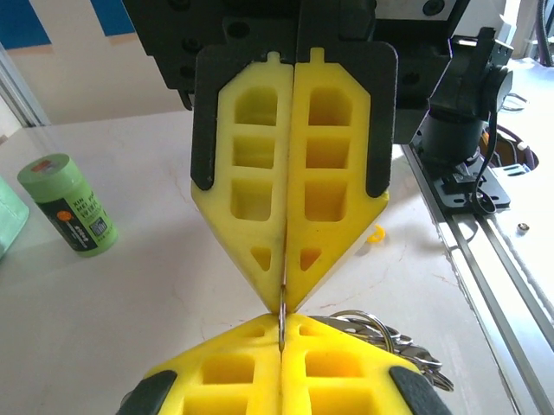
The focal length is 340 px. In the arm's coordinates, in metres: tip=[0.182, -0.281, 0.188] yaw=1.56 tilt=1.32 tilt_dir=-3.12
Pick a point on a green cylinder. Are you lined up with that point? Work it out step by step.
Green cylinder: pixel (53, 179)
Spot straight below the gripper: (283, 333)
Error right in the image ≈ -0.224 m
Error up in the image ≈ 0.210 m
Image right, in the arm's axes = (cos(yaw), sin(yaw)) = (cos(1.56), sin(1.56)) = (0.011, 1.000)
Image up, in the arm's axes = (-sin(yaw), cos(yaw)) = (-1.000, 0.011)
Move = error right · image right + error up · image up = -0.224 · (0.011, 1.000) + 0.210 · (-1.000, 0.011) = (-0.212, -0.222) m
New position = tip + move = (0.182, -0.281) + (-0.212, -0.222) = (-0.030, -0.503) m
Length of the move = √((-0.212)² + (-0.222)²) = 0.307 m
Lined up (within 0.02 m)? 0.307 ≥ 0.02, so no
